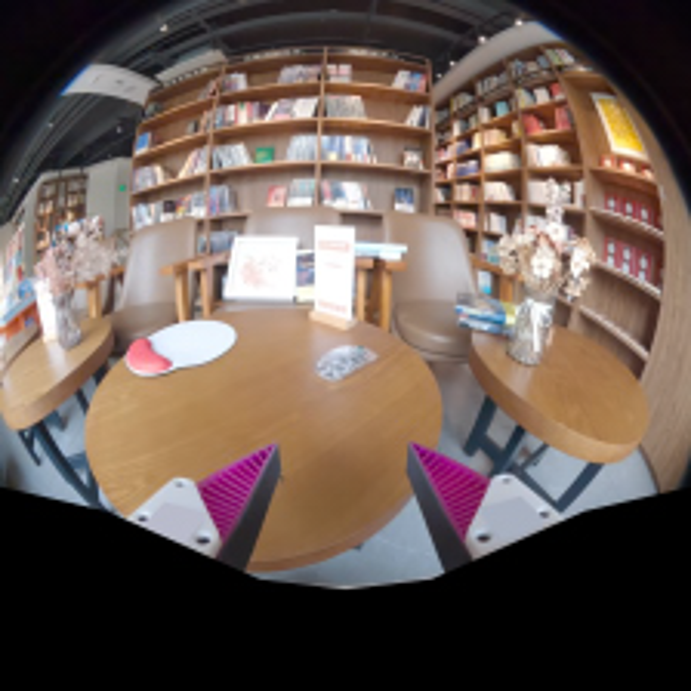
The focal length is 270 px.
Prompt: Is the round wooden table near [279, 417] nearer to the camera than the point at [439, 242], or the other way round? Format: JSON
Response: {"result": "round wooden table near [279, 417]"}

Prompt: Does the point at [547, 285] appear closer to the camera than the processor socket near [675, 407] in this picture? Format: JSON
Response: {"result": null}

